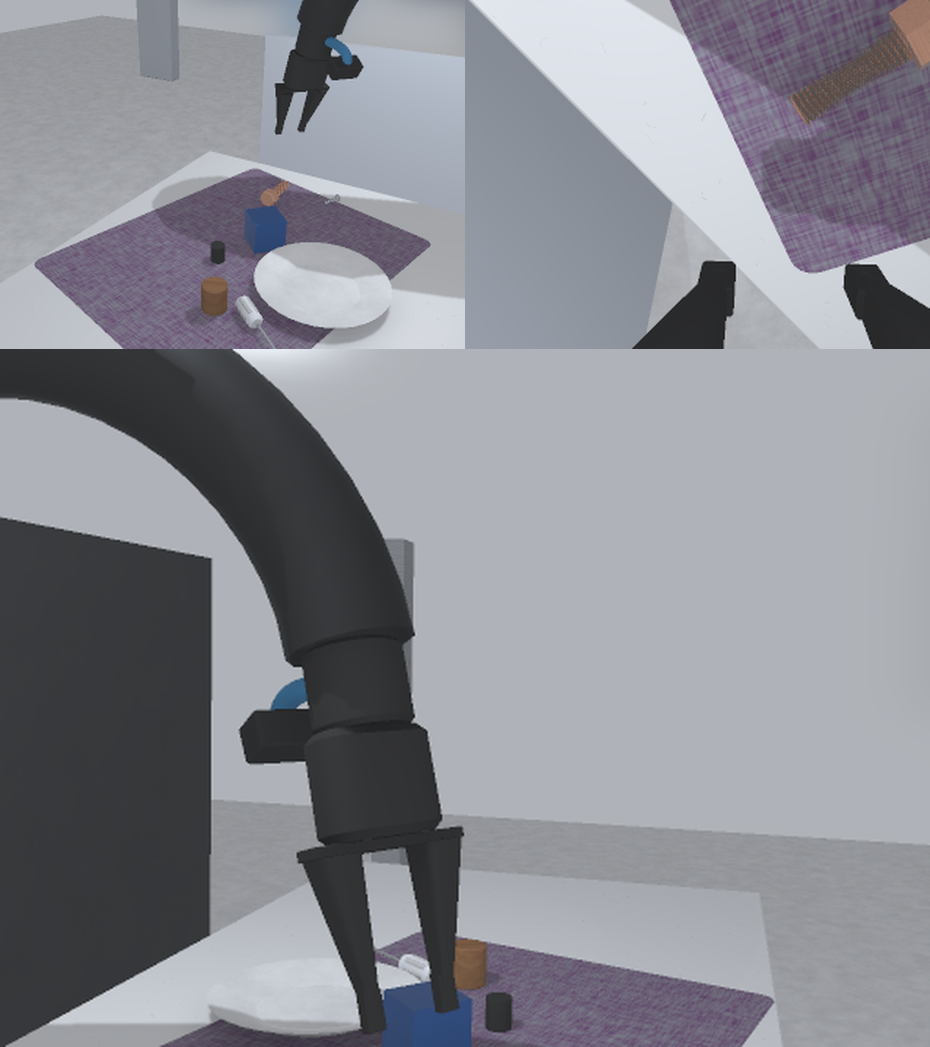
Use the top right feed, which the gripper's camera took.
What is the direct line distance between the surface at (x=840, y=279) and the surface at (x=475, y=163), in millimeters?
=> Approximately 429 millimeters.
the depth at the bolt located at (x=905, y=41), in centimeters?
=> Approximately 20.0 centimeters.
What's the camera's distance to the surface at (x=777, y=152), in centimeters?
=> I'd estimate 24.8 centimeters.
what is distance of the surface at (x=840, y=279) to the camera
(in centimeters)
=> The depth is 28.4 centimeters.
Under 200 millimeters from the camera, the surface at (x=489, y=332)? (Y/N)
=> N
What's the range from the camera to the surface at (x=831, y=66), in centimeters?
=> 22.6 centimeters, roughly.
